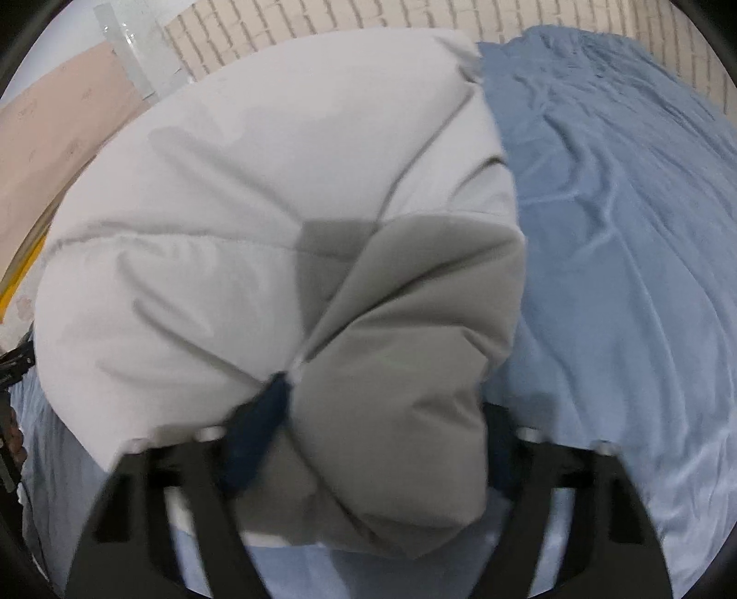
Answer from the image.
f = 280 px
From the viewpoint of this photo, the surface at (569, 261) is 15.2 cm away.
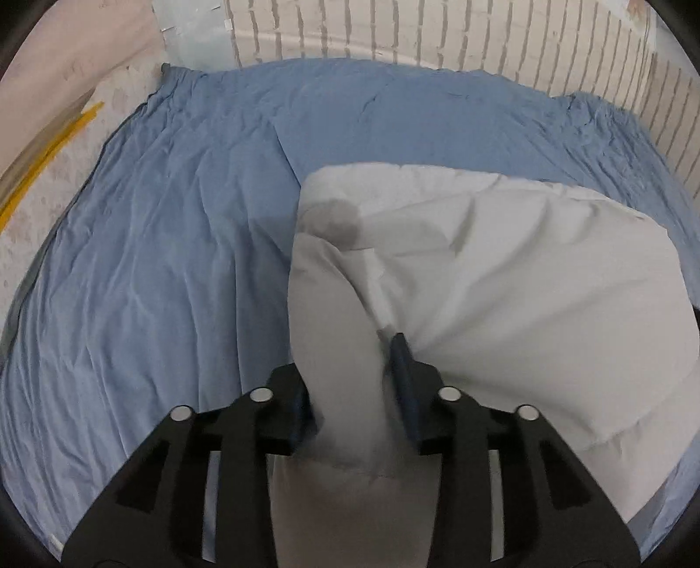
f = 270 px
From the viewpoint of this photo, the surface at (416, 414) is 7.2 cm away.
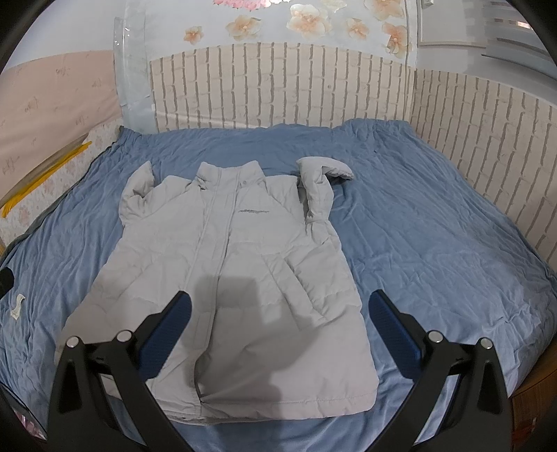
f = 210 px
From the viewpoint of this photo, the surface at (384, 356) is 28.0 cm away.
